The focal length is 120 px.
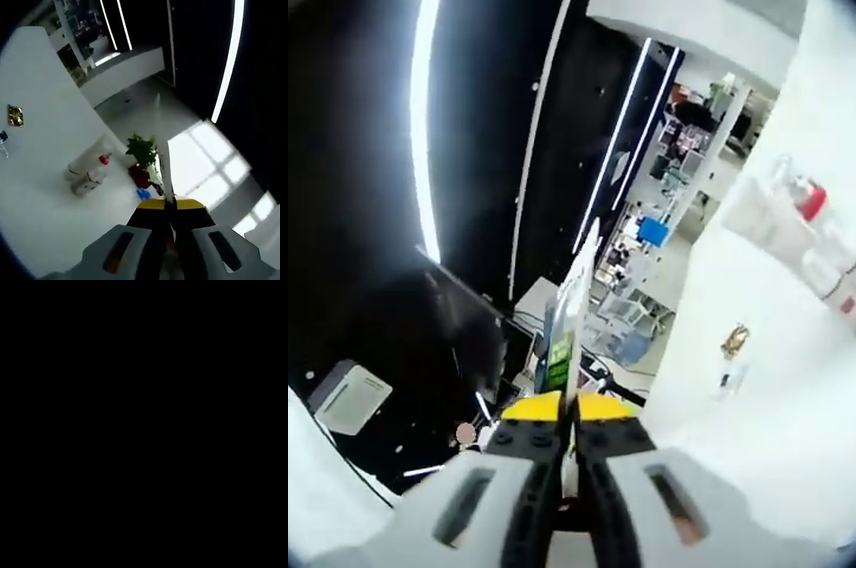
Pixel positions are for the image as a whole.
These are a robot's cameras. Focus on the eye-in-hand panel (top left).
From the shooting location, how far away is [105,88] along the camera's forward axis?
8.690 ft

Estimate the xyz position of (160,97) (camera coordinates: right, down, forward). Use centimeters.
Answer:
(53.3, -118.1, 322.2)

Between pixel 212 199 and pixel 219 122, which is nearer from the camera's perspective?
pixel 212 199

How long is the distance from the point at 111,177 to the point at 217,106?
7.410 ft

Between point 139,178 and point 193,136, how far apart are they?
1933 mm

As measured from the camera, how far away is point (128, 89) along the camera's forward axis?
3.558 meters

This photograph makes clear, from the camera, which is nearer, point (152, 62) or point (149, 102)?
point (152, 62)

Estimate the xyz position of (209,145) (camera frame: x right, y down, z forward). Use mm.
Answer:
(1497, 116, 2367)

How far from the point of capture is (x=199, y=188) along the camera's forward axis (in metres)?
2.047

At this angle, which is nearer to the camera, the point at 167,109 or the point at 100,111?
the point at 167,109

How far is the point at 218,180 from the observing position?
6.534 feet

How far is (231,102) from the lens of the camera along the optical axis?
2002 millimetres

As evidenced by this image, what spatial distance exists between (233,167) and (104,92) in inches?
132.78

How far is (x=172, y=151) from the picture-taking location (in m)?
2.506

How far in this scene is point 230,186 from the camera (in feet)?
6.084

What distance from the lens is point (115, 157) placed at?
3.278ft

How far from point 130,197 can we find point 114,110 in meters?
2.928
